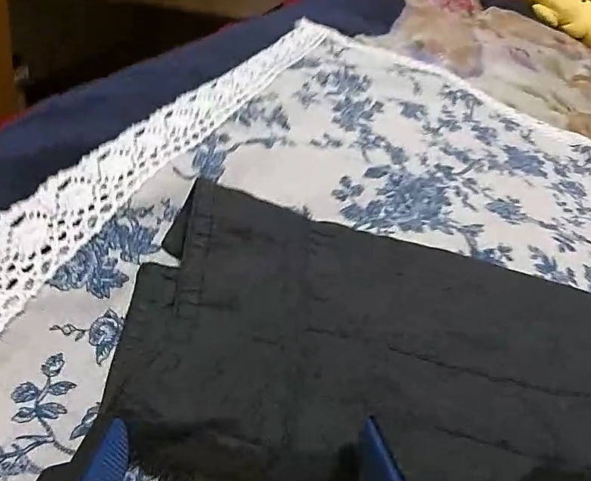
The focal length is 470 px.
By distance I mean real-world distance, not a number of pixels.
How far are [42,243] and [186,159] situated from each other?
8.4 centimetres

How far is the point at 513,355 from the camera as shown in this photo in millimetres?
162

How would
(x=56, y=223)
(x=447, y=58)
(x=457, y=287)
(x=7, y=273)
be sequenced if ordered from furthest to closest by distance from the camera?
(x=447, y=58) → (x=457, y=287) → (x=56, y=223) → (x=7, y=273)

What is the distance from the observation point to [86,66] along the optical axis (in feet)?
2.89

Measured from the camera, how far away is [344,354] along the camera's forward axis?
141 mm

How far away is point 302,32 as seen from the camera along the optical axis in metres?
0.44

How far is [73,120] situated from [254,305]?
146mm

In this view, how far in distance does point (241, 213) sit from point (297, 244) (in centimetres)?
2.5

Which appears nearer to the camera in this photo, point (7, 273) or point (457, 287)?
point (7, 273)

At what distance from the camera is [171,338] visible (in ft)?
0.42

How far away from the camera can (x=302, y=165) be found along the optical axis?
0.785 ft

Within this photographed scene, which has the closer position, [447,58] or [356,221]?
[356,221]

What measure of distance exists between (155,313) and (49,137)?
0.392 feet

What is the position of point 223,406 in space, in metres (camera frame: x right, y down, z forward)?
(-0.018, 0.042, 0.113)

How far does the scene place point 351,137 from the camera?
0.28m

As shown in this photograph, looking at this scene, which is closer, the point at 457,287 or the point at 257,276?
the point at 257,276

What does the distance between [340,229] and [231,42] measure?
255mm

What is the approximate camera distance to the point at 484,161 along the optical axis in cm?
31.6

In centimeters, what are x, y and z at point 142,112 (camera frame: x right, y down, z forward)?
(-8.0, -7.1, 23.7)

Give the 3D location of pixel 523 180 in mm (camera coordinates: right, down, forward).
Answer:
(165, -48, 312)

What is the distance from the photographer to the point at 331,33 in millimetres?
463

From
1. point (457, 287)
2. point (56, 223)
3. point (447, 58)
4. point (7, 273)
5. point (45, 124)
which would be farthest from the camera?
point (447, 58)

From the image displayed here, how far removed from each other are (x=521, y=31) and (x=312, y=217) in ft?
3.63
